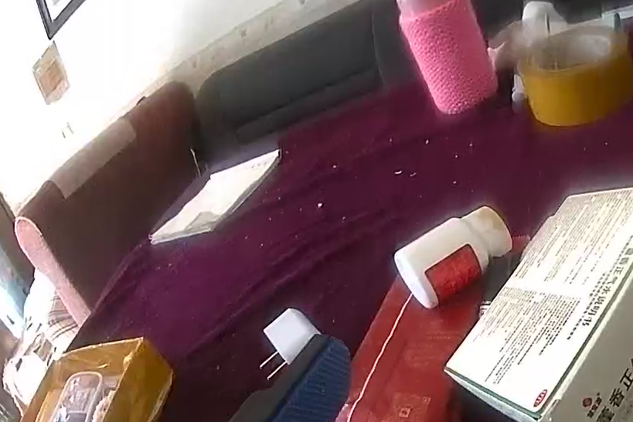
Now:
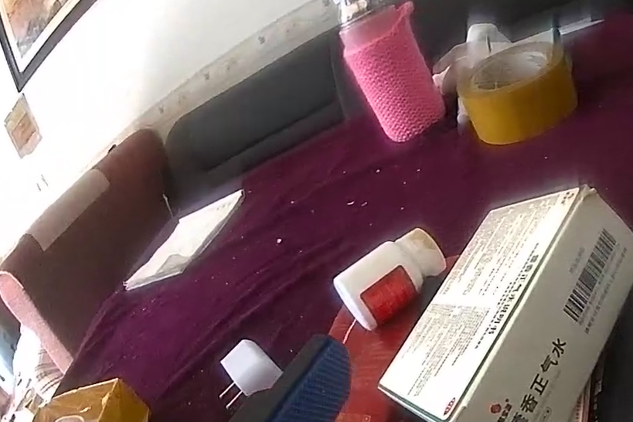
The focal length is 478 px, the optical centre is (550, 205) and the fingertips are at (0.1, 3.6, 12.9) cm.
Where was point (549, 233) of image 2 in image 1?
out of view
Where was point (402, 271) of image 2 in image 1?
[469, 250]
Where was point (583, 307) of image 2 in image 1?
out of view
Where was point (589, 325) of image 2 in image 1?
out of view
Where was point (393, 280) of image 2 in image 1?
[459, 259]
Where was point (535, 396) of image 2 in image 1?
[622, 391]
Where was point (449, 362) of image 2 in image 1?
[535, 351]
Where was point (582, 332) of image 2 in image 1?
out of view
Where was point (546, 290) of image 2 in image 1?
out of view
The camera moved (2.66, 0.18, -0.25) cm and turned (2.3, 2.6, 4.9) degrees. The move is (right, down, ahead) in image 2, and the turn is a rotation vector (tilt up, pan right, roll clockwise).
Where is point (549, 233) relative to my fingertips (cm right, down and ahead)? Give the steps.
Match in image 1: out of view, so can't triangulate
Depth ≈ 16.7 cm
Right of the camera = (x − centre x) × depth ÷ focal length = (549 − 550) × 16.7 ÷ 478 = 0.0 cm
Down from the camera = (y − centre y) × depth ÷ focal length = (233 − 205) × 16.7 ÷ 478 = 1.0 cm
Offset = (right, down, depth) − fingertips = (0.0, 1.0, 16.7) − (0.1, 3.6, 12.9) = (-0.1, -2.6, 3.8) cm
Between the fingers? no
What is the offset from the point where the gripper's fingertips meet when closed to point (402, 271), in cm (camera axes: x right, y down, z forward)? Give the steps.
Match in image 1: (469, 250)
Lens distortion: too large to triangulate
Depth ≈ 22.9 cm
Right of the camera ≈ -7.4 cm
Down from the camera ≈ 3.3 cm
Offset = (right, down, depth) − fingertips = (-7.4, 3.3, 22.9) − (0.1, 3.6, 12.9) = (-7.5, -0.3, 10.0) cm
Between the fingers? no
